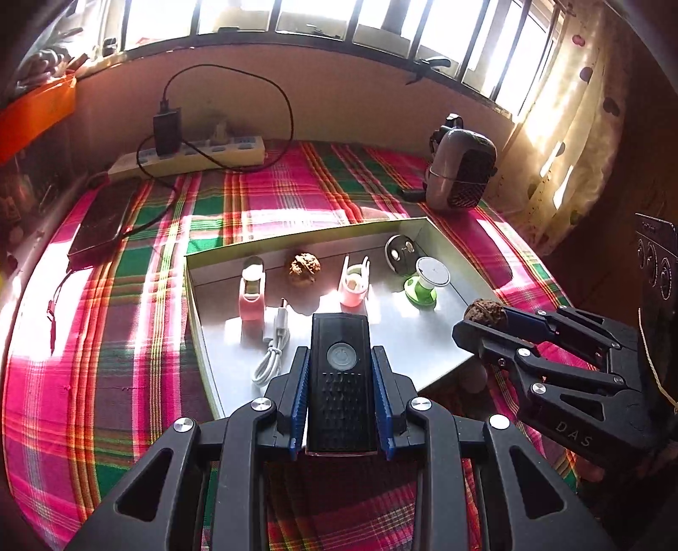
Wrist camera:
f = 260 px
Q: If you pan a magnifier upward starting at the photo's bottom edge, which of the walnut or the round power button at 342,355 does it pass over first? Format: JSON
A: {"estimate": "the round power button"}
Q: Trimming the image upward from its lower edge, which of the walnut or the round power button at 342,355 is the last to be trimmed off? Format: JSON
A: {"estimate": "the walnut"}
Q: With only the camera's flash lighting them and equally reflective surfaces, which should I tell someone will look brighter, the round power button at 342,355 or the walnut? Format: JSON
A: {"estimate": "the round power button"}
